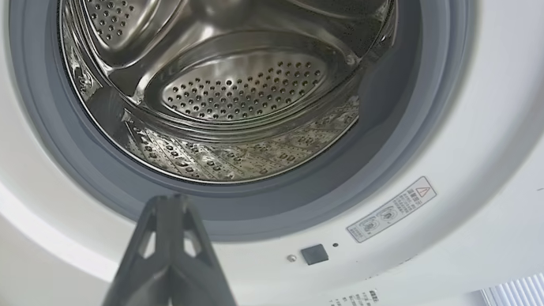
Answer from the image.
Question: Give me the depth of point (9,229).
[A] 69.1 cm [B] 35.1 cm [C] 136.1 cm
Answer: B

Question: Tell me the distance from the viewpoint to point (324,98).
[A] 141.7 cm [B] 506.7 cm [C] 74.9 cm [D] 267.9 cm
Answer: C

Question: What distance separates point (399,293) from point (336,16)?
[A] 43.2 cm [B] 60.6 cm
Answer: A

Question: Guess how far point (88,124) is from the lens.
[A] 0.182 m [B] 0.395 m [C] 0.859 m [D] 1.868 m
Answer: B

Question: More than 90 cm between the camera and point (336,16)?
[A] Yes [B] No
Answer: B

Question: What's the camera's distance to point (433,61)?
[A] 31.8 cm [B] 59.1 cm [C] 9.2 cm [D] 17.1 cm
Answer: A

